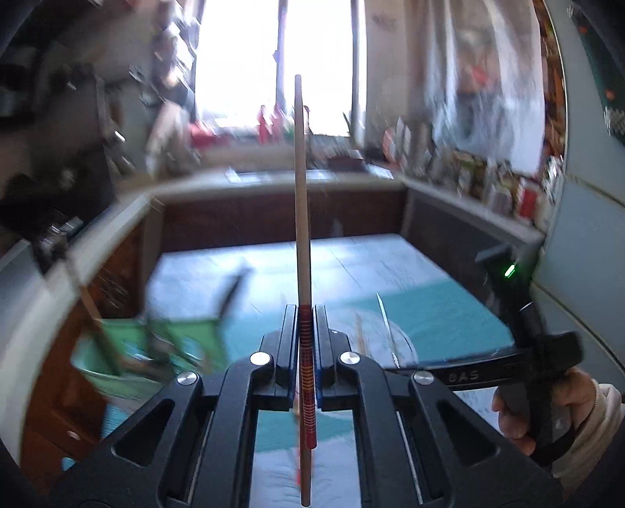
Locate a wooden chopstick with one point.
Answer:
(301, 195)

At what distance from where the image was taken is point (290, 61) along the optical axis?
1262mm

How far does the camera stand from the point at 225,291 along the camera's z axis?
44.3 centimetres

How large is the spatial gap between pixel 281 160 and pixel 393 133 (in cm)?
69.5

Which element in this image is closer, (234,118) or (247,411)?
(247,411)

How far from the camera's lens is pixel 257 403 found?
7.2cm

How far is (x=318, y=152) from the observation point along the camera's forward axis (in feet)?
4.60

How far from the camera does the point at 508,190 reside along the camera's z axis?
65.9cm

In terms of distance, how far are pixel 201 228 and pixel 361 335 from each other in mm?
751

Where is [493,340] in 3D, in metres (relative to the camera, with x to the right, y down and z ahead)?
(0.342, 0.172, 0.314)

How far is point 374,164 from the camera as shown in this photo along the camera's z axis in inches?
54.63

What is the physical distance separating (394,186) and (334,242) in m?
0.60

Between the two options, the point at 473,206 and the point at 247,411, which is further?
the point at 473,206

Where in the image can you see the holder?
(129, 351)

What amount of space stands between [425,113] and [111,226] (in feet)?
5.35

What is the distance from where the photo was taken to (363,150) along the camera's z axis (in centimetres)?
144.2

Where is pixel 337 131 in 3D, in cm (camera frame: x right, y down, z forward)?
(21.9, -78.4, 150.1)

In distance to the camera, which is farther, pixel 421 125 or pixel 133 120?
pixel 421 125

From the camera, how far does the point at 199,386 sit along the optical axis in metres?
0.07
